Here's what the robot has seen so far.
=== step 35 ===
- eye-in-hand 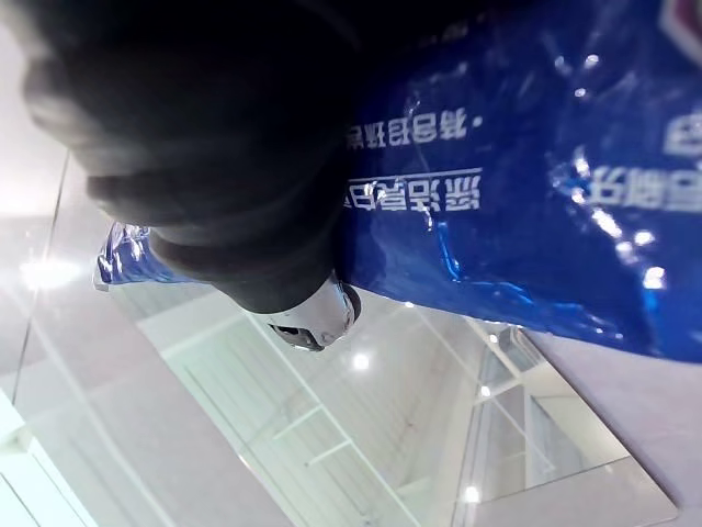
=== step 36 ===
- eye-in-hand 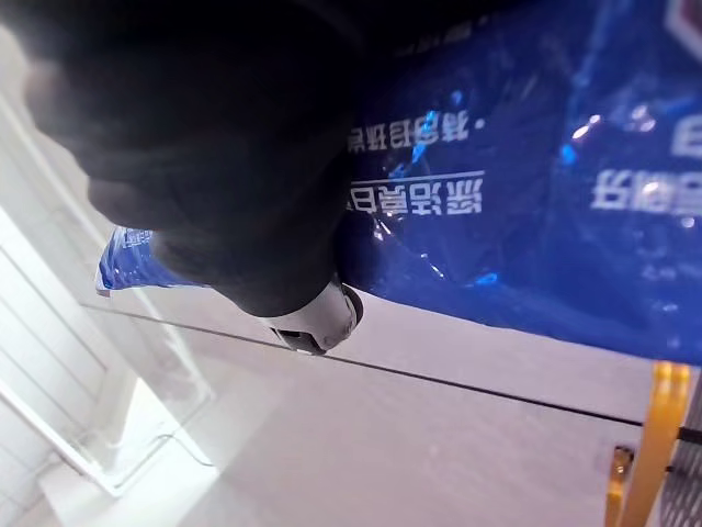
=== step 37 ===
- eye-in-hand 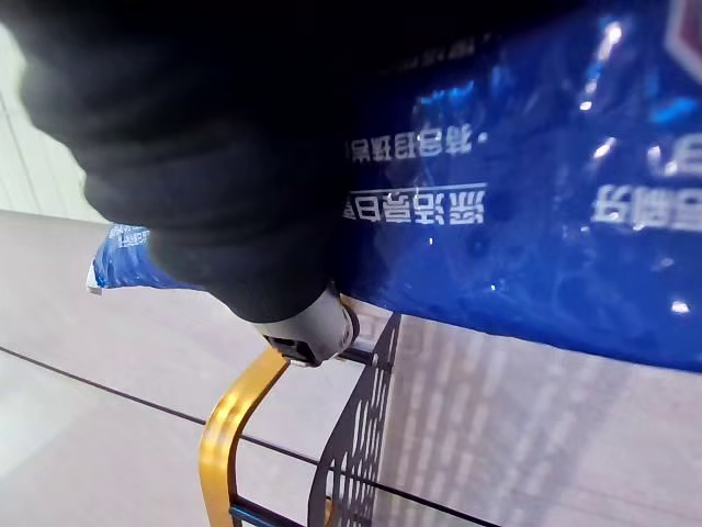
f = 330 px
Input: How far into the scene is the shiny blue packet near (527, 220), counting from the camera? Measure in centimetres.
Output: 5.6 centimeters
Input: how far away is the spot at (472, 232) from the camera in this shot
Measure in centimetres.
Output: 6.3 centimeters
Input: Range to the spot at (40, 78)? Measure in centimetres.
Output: 3.6 centimeters
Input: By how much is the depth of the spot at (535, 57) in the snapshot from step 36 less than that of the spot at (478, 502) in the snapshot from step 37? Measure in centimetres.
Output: 22.2 centimeters
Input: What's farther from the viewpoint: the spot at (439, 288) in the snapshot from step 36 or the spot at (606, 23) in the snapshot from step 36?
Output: the spot at (439, 288) in the snapshot from step 36
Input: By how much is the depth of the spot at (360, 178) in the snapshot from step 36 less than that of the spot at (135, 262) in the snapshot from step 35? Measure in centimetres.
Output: 11.3 centimeters
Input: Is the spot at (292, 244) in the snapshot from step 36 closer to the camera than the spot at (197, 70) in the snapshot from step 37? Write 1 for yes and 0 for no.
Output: 0
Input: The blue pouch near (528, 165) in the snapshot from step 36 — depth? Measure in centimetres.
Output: 5.1 centimeters
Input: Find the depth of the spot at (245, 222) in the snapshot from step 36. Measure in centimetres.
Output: 6.2 centimeters
